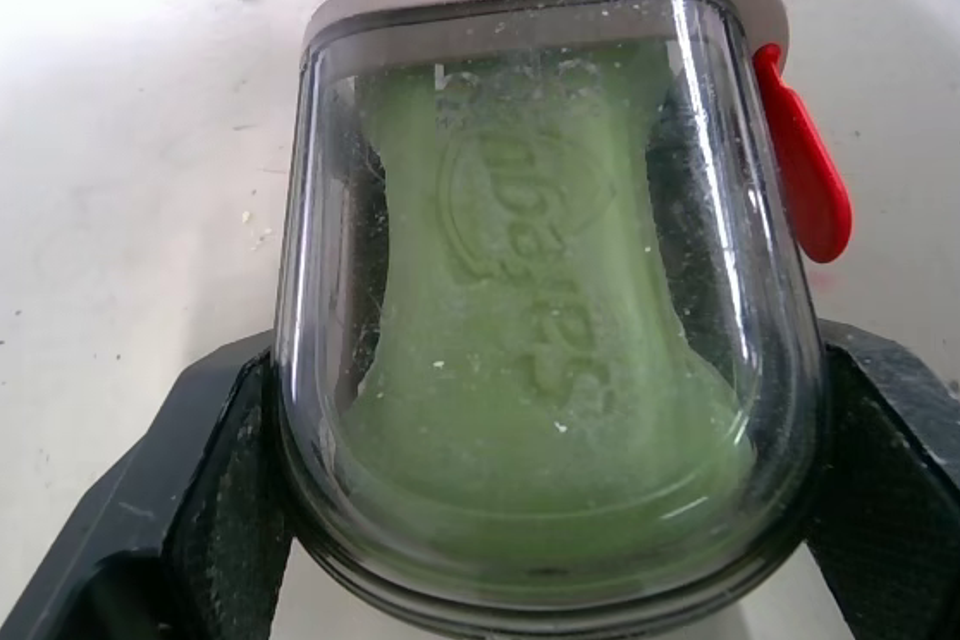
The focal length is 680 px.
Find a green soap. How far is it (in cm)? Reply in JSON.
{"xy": [537, 422], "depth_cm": 7.0}
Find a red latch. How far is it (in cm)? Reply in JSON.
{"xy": [816, 195], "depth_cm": 10.0}
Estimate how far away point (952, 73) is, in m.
0.15
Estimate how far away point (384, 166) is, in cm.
8.7
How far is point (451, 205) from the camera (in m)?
0.08
